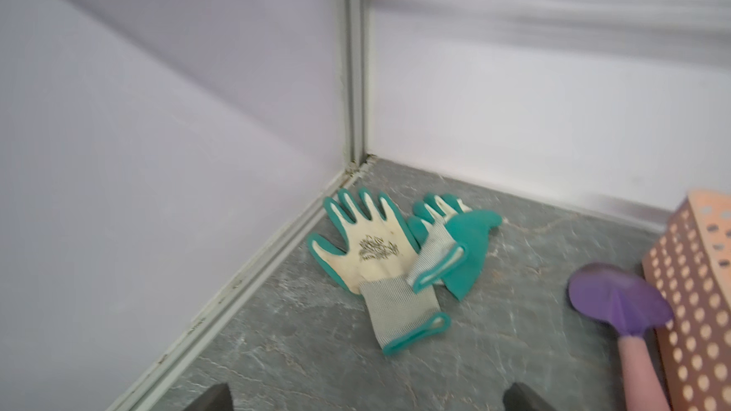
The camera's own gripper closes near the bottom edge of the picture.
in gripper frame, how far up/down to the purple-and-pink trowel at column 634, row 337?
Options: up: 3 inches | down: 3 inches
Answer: down: 3 inches
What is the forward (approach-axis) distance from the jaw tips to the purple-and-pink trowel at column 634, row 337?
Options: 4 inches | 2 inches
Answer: 4 inches
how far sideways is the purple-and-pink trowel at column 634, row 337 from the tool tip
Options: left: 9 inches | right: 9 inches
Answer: right: 9 inches
